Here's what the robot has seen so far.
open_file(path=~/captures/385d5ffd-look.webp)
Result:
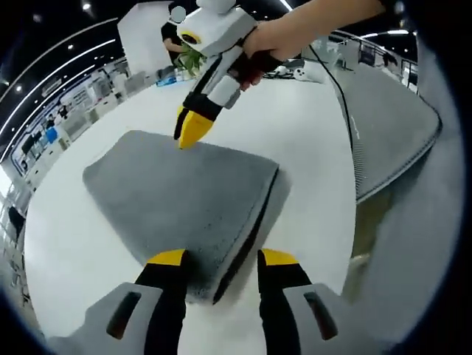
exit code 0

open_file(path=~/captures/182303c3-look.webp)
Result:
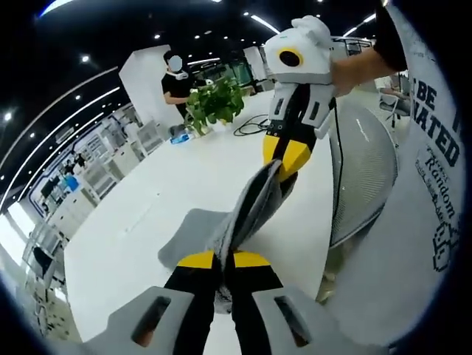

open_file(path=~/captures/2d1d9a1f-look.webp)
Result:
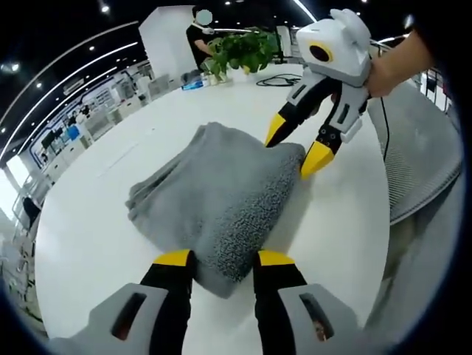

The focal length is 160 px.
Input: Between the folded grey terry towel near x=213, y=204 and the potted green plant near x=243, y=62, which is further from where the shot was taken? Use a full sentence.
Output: Comparing the potted green plant near x=243, y=62 with the folded grey terry towel near x=213, y=204, the object at greater depth is the potted green plant.
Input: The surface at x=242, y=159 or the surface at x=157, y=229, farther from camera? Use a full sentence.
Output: Between the surface at x=242, y=159 and the surface at x=157, y=229, the greater distance from the camera belongs to the surface at x=242, y=159.
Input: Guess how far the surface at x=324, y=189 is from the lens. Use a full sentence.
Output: The range from the camera to the surface at x=324, y=189 is 17.5 centimetres.
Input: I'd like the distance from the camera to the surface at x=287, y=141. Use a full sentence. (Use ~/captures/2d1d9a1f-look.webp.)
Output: The z-distance from the camera to the surface at x=287, y=141 is 26.0 centimetres.
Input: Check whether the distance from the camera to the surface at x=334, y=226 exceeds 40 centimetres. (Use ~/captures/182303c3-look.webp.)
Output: no
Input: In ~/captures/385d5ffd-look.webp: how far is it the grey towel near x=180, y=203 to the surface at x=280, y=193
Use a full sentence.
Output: Taking depth into account, the grey towel near x=180, y=203 and the surface at x=280, y=193 are 11.5 centimetres apart.
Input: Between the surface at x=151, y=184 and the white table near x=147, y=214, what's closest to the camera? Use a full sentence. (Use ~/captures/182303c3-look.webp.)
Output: Looking at the surface at x=151, y=184 and the white table near x=147, y=214, the camera sits closer to the white table near x=147, y=214.
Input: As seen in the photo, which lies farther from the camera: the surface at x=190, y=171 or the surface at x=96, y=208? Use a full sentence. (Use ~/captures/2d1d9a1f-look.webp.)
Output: Depth comparison of the surface at x=190, y=171 and the surface at x=96, y=208: the farther is the surface at x=96, y=208.
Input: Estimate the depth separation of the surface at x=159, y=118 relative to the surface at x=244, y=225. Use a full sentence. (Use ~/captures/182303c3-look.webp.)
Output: Subtracting the depth of the surface at x=244, y=225 from that of the surface at x=159, y=118 gives 282.1 centimetres.
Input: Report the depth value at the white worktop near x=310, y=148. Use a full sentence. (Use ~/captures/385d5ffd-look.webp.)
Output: The range from the camera to the white worktop near x=310, y=148 is 22.5 centimetres.
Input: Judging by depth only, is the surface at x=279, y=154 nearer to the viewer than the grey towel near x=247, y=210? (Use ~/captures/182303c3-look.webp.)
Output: no
